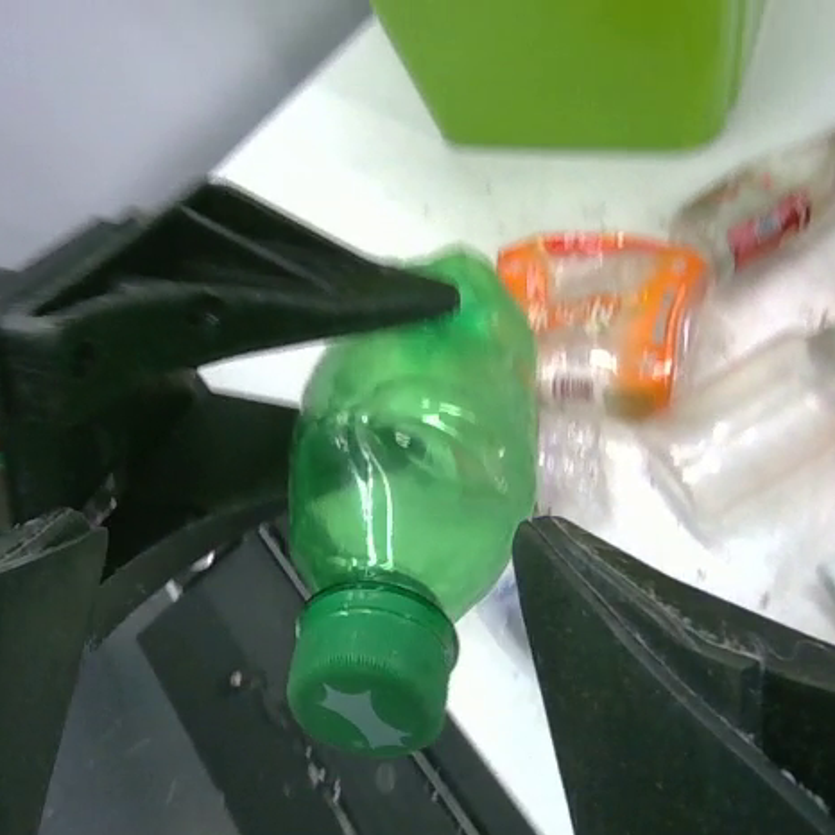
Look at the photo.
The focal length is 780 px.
Straight-line distance, gripper fingertips to the green bottle @ (413, 466)? -> 3.1 centimeters.
How far left/right must the TCP travel to sit in line with the crushed orange-labelled bottle @ (608, 287)? -> 19.2 centimeters to the right.
What is the projected distance from the fingertips to the crushed orange-labelled bottle @ (608, 287) along the approach direction? -> 31.5 centimeters.
